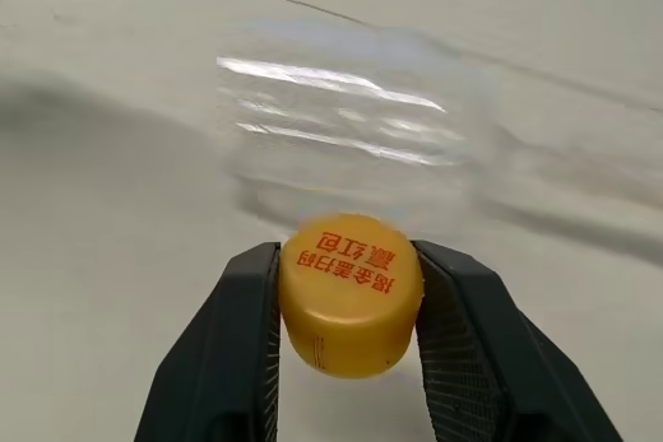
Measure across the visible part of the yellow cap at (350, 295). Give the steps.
Physical size ≈ 2.9 cm
Edge pixels: (350, 214), (350, 377)
Size in the image = 377 − 214 = 163 px
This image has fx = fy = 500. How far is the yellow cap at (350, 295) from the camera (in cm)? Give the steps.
Depth = focal length × physical size ÷ size in the image = 500 × 2.9 ÷ 163 = 8.9 cm
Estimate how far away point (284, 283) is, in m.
0.086
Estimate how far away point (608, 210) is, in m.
0.187
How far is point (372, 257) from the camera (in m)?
0.086
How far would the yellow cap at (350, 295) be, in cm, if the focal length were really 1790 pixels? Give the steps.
Depth = focal length × physical size ÷ size in the image = 1790 × 2.9 ÷ 163 = 31.8 cm
